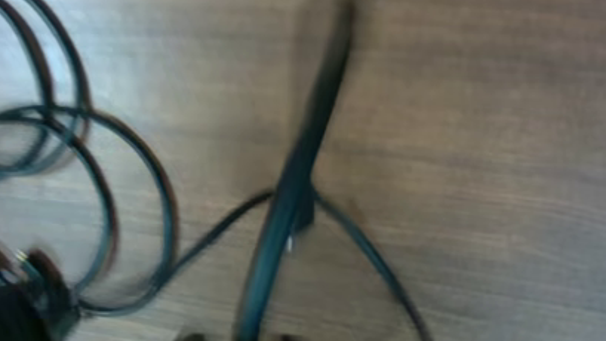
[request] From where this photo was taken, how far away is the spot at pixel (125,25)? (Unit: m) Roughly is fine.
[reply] 0.29 meters
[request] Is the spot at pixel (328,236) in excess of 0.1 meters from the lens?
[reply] Yes
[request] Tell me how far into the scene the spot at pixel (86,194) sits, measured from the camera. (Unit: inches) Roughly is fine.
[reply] 12 inches
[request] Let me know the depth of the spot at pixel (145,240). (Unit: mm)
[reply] 309 millimeters
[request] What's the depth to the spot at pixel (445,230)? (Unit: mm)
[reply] 294 millimeters
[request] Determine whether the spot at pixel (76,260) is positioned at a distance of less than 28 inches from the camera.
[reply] Yes
